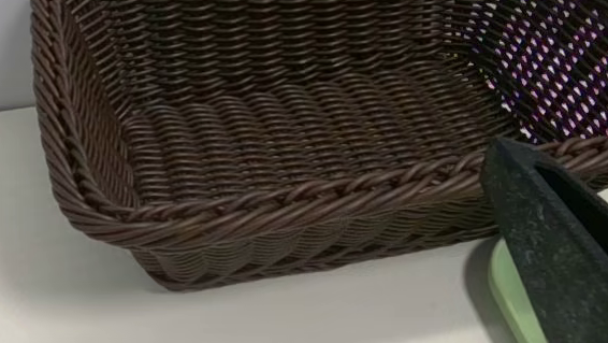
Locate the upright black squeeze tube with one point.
can't see any upright black squeeze tube
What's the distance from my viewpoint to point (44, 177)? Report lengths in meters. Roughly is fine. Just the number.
0.39
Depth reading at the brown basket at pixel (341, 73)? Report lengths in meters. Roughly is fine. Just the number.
0.46
